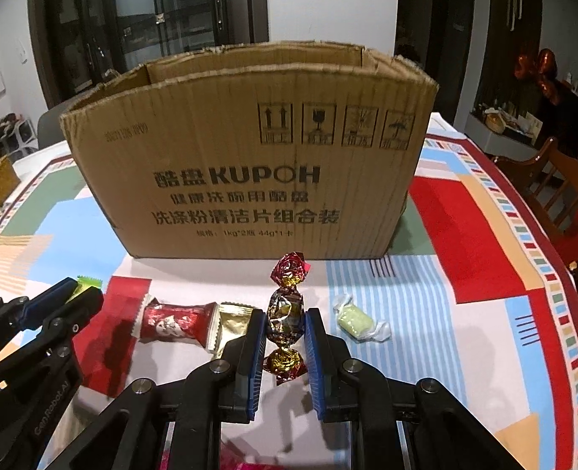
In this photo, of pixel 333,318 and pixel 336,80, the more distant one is pixel 333,318.
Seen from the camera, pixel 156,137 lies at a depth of 0.12 metres.
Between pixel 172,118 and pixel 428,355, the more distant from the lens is pixel 428,355.
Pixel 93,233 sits 0.24 metres from the camera.
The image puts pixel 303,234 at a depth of 0.19 metres.
